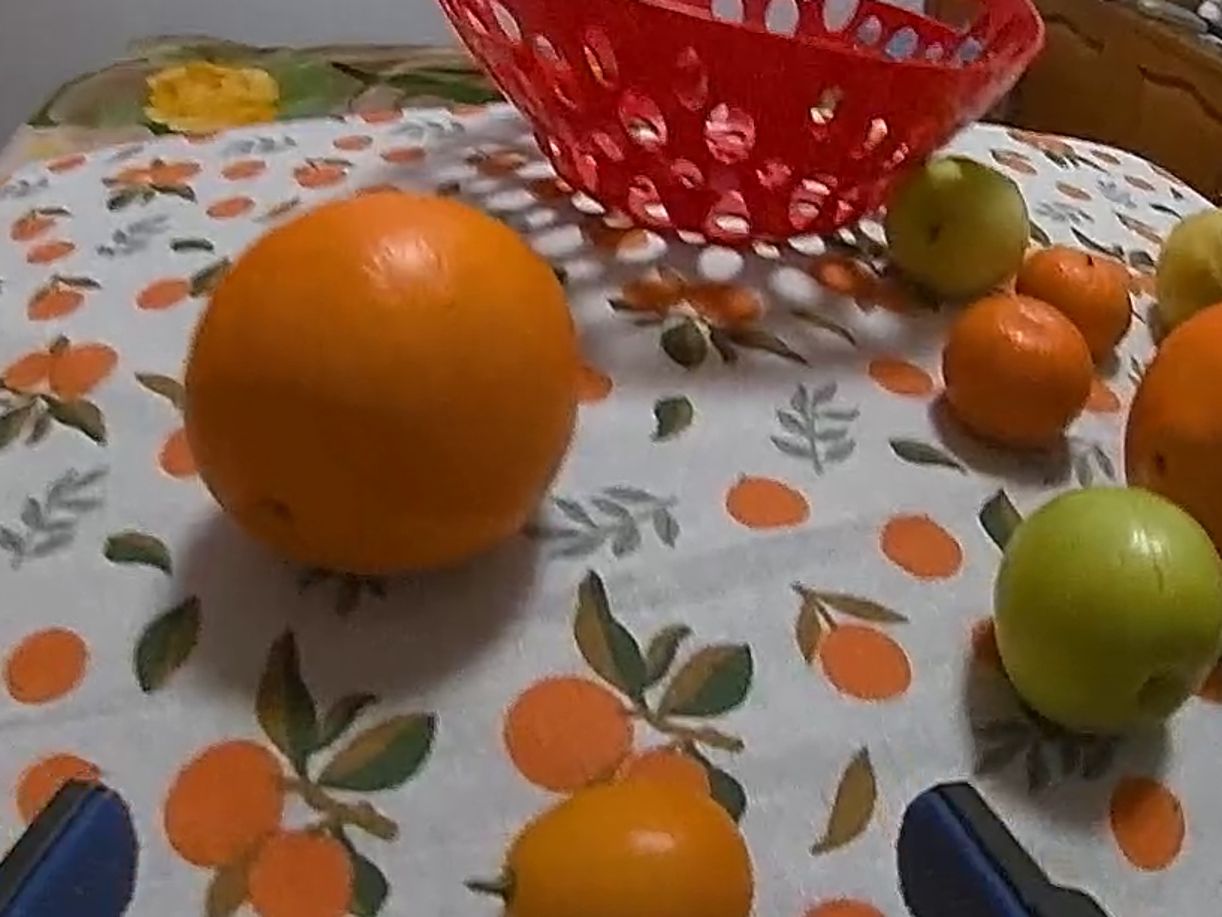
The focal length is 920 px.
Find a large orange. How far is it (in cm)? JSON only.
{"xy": [385, 365], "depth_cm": 15.5}
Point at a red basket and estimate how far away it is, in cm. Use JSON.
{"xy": [742, 89], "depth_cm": 23.5}
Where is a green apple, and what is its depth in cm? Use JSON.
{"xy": [1109, 581], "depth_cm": 14.2}
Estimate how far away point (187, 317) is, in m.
0.283
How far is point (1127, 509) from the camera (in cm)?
14.9
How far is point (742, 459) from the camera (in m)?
0.231
